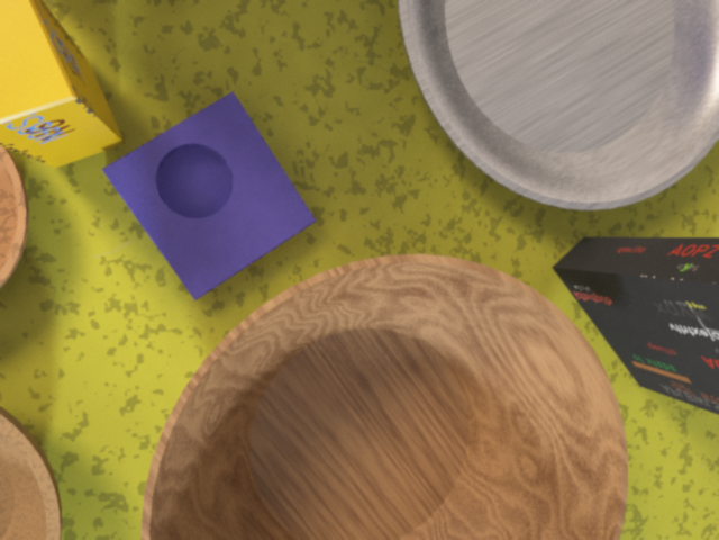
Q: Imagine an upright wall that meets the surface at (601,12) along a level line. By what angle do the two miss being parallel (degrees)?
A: 90
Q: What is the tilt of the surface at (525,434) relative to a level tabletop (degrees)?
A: 60
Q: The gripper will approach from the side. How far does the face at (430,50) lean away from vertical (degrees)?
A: 63
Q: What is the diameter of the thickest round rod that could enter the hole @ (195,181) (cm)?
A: 2.9
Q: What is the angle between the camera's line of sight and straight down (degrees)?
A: 14
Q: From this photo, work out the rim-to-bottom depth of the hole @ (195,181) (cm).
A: 0.9
